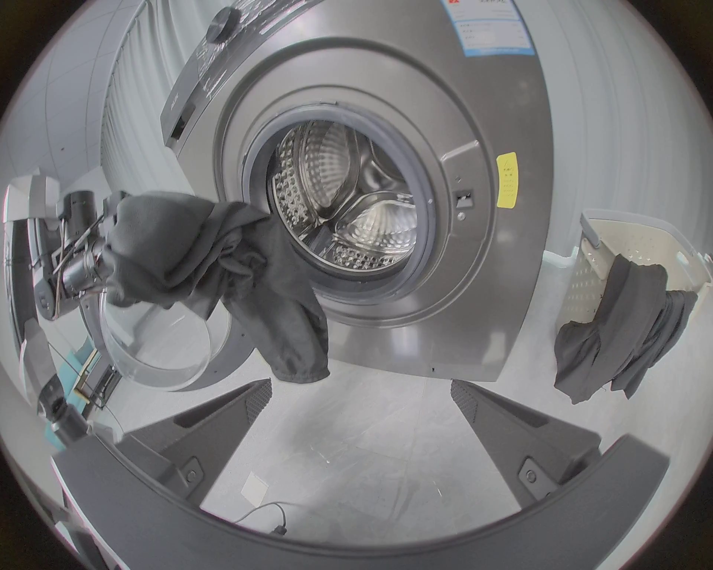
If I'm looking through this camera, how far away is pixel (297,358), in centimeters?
26.0 centimeters

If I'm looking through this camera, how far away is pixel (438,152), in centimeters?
16.7 centimeters

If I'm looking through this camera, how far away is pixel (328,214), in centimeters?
63.0 centimeters

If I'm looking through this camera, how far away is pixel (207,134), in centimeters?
21.8 centimeters

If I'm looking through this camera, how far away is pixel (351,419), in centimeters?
47.9 centimeters

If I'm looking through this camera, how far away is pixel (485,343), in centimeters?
31.8 centimeters

